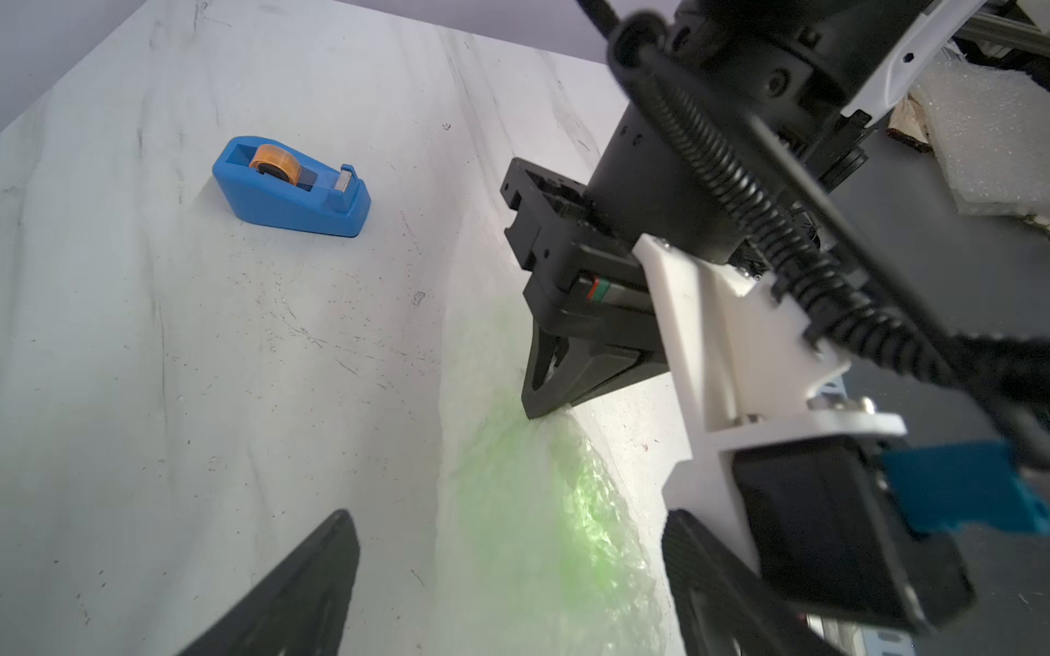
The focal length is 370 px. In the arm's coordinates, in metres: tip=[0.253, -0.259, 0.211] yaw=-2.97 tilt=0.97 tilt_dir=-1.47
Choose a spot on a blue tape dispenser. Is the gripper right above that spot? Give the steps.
Blue tape dispenser: at (282, 189)
Where the gripper would land: (491, 534)
Gap right in the image ≈ -0.190 m
Gap up in the image ≈ 0.245 m
Image right, in the arm's axes = (cos(yaw), sin(yaw)) = (cos(-2.97), sin(-2.97)) = (-0.985, -0.171)
Image up, in the arm's axes = (-sin(yaw), cos(yaw)) = (0.171, -0.985)
Move = gap right * image right + gap up * image up = -0.190 * (-0.985, -0.171) + 0.245 * (0.171, -0.985) = (0.229, -0.209) m
Goal = tip + move = (0.253, -0.259) + (0.229, -0.209) = (0.482, -0.468) m
Length of the move = sqrt(0.229^2 + (-0.209)^2) = 0.310 m
Lined up (within 0.02 m)? 0.310 >= 0.02, so no
